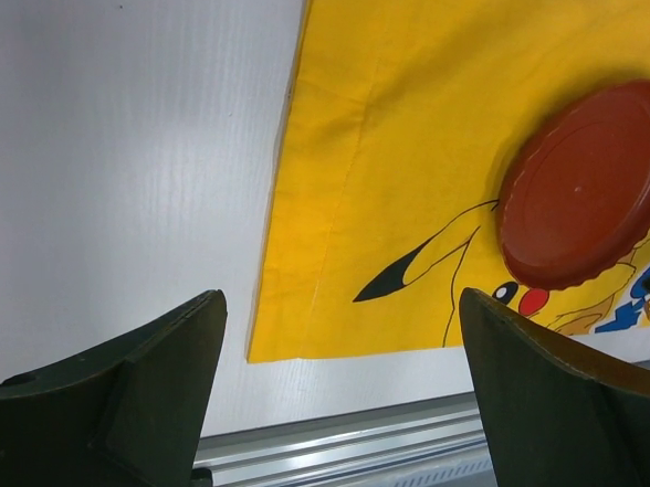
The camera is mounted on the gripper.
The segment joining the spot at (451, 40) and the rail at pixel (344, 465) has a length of 0.396 metres.
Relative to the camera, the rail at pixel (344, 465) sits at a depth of 0.436 metres.
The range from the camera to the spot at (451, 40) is 0.242 metres.
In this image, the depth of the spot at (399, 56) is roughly 0.238 metres.
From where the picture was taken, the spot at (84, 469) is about 0.071 metres away.
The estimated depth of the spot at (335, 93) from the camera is 0.238 metres.
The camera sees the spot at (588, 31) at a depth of 0.267 metres.
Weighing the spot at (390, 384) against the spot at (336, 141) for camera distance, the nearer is the spot at (336, 141).
